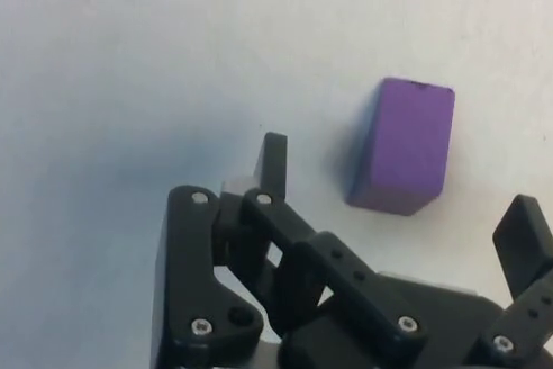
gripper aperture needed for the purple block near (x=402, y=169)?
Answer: roughly 1.2 inches
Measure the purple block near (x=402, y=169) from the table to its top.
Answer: roughly 1.2 inches
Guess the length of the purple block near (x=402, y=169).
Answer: roughly 2.2 inches
